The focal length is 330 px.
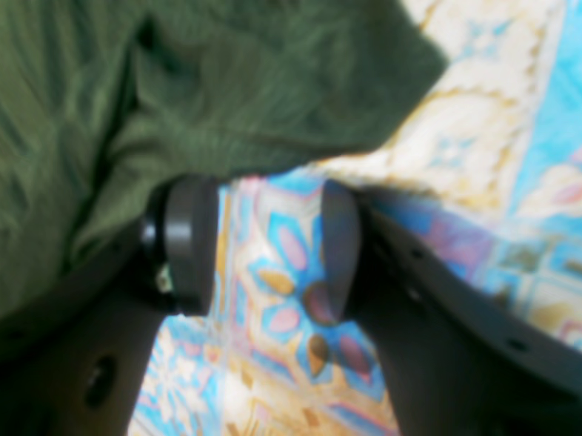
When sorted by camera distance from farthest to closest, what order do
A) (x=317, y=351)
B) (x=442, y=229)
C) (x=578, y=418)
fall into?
(x=317, y=351), (x=442, y=229), (x=578, y=418)

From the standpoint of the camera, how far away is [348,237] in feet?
0.289

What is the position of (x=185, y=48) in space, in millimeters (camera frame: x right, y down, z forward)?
(-40, -65, 124)

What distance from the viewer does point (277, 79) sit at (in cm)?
10.8

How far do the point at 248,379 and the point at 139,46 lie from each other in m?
0.150

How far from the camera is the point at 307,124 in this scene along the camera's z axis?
0.105 m

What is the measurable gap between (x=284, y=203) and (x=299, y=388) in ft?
0.248

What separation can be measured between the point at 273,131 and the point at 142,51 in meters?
0.072

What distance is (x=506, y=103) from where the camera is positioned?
9.3cm

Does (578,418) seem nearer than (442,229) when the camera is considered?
Yes

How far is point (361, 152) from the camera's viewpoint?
0.347 ft

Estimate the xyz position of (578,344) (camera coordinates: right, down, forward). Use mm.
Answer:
(76, 34, 93)

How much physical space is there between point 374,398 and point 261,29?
0.440ft

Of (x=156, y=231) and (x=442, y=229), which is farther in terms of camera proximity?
(x=442, y=229)

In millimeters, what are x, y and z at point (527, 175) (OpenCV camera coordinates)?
(62, -11, 93)

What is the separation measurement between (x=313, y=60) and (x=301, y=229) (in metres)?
0.057

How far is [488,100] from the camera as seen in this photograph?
0.094m

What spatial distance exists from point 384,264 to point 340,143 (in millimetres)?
42

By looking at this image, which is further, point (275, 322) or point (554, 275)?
point (275, 322)

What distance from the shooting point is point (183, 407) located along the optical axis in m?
0.172

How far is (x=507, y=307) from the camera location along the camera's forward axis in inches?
3.90

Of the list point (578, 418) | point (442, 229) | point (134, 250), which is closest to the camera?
point (578, 418)

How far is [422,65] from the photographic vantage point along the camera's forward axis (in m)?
0.100
